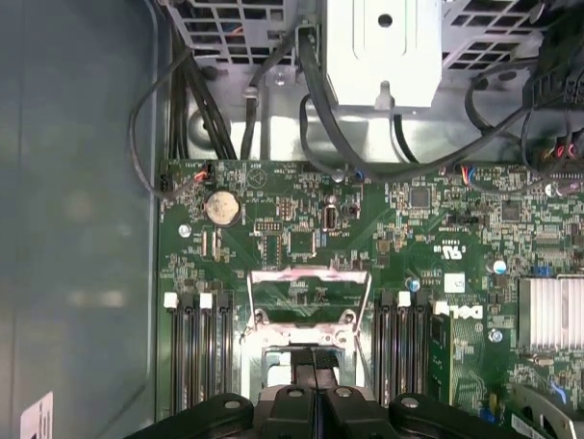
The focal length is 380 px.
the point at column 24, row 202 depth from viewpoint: 11.5 cm
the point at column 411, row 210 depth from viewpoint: 24.0 cm
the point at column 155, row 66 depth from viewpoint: 22.9 cm
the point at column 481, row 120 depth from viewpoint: 22.8 cm
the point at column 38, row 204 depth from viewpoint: 12.2 cm
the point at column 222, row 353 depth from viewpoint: 23.4 cm
